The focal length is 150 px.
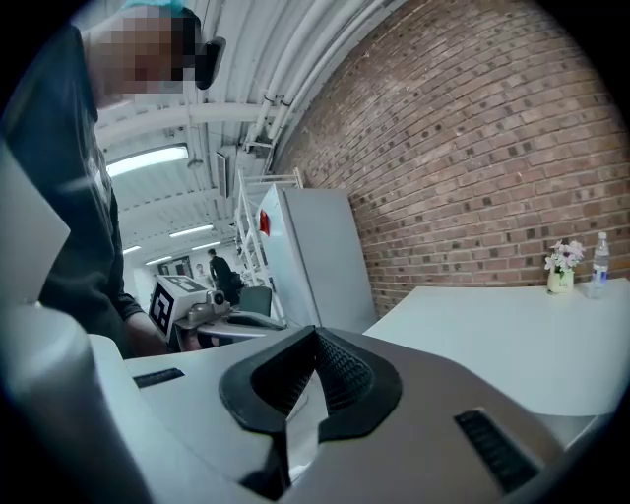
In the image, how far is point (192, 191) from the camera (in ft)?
8.038

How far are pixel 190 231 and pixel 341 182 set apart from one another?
12.660 ft

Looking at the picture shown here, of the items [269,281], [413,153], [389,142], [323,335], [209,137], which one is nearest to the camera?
[323,335]

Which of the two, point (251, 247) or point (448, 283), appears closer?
point (448, 283)

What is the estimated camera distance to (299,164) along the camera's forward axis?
5.050ft

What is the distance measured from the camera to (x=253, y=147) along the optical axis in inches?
64.28

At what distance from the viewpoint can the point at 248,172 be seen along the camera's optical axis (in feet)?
6.815

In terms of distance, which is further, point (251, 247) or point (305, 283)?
point (251, 247)

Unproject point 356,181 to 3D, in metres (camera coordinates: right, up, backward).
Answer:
(0.290, 0.509, -0.996)

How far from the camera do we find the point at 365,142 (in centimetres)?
83.9

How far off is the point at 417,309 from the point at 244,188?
150.0cm

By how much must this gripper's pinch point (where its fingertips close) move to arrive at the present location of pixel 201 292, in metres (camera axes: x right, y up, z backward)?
(-0.150, -0.002, -0.064)

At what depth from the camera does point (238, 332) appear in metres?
0.141

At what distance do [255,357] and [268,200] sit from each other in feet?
2.848

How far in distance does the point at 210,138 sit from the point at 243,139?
18.80 inches

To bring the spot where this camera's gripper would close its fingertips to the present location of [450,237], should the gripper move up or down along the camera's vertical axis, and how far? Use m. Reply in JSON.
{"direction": "up", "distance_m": 0.126}

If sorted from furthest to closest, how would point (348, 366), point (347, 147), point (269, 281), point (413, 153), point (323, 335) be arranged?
point (269, 281) > point (347, 147) > point (413, 153) > point (323, 335) > point (348, 366)

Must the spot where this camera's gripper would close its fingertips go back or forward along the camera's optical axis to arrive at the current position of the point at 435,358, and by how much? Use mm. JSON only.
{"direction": "back", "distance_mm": 49}

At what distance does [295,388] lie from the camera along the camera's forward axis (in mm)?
81

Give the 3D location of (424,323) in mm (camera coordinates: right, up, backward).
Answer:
(425, -279, -479)

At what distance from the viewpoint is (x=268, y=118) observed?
131.6 centimetres

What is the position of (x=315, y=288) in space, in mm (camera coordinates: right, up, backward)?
(-5, -200, -799)

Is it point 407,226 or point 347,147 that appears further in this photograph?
point 347,147

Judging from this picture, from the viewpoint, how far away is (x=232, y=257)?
141.43 inches

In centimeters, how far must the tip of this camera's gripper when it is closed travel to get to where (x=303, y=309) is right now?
77.4

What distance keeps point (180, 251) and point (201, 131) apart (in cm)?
291.3

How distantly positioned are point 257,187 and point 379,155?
107.4cm
